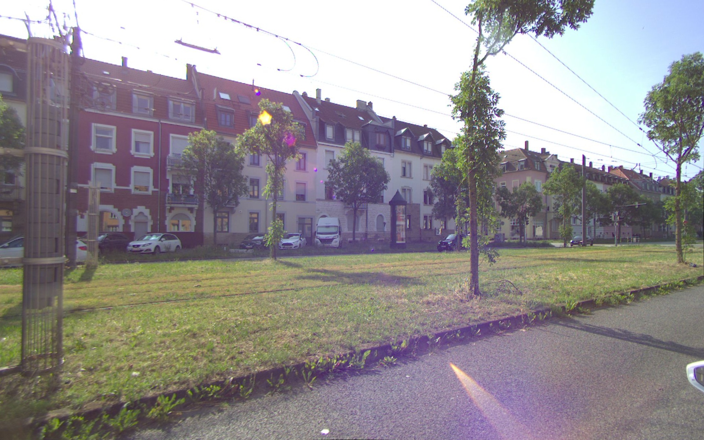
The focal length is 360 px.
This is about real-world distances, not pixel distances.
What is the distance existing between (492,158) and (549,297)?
2685 mm

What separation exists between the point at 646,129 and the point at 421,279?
13618 millimetres

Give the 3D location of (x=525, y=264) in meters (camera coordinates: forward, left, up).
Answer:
(12.79, -6.07, -1.44)

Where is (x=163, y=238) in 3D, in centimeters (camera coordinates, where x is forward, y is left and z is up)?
(2323, 1230, -101)

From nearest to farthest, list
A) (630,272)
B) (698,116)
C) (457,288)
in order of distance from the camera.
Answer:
(457,288), (630,272), (698,116)

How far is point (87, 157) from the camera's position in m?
29.3

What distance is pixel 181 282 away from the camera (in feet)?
29.4

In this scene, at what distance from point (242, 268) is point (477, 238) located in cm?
785

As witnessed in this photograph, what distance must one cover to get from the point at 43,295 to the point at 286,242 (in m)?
20.8

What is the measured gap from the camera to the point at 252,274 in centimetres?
1039

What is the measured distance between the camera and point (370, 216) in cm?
4526

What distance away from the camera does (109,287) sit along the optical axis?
26.8 ft

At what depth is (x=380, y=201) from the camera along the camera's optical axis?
1814 inches

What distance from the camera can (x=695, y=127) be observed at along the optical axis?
1450 cm

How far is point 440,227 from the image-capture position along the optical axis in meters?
52.5

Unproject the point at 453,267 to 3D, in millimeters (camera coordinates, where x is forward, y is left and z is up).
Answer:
(12407, -3406, -1463)

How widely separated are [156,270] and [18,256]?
30.9 feet

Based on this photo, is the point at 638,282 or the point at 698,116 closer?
the point at 638,282

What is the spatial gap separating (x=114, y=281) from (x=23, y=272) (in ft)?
23.7

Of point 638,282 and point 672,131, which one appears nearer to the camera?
point 638,282

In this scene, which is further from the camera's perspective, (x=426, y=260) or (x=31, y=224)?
(x=426, y=260)

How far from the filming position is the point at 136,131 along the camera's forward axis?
31452 millimetres

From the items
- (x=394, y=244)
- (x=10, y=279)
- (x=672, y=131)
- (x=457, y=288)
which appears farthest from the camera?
(x=394, y=244)
